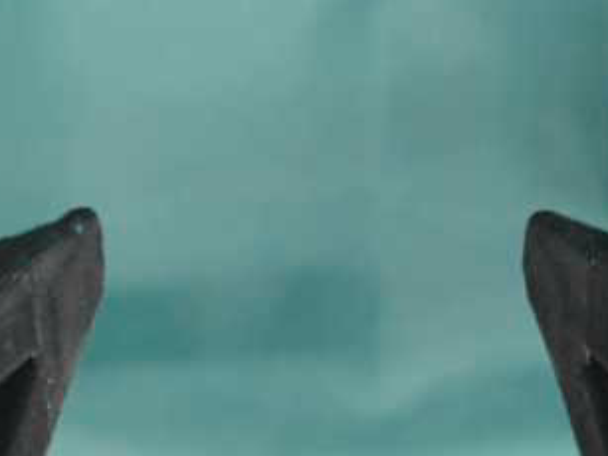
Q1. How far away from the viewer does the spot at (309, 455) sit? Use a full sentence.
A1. Judging by eye, the spot at (309, 455) is 21 inches from the camera.

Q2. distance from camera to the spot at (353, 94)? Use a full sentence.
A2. From the lens, the spot at (353, 94) is about 18 inches away.

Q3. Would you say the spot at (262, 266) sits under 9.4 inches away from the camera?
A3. no

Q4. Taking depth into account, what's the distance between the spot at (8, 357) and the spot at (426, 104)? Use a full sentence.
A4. Measured in 3D, the distance from the spot at (8, 357) to the spot at (426, 104) is 13 inches.

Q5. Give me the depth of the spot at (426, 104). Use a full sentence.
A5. Measured from the camera, the spot at (426, 104) is 18 inches away.

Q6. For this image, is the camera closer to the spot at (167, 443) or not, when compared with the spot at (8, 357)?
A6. no

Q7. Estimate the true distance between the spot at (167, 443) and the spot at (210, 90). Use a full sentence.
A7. Between the spot at (167, 443) and the spot at (210, 90), the distance is 6 inches.

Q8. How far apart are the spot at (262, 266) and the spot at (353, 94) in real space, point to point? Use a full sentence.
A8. In the real scene, the spot at (262, 266) and the spot at (353, 94) are separated by 3 inches, point to point.

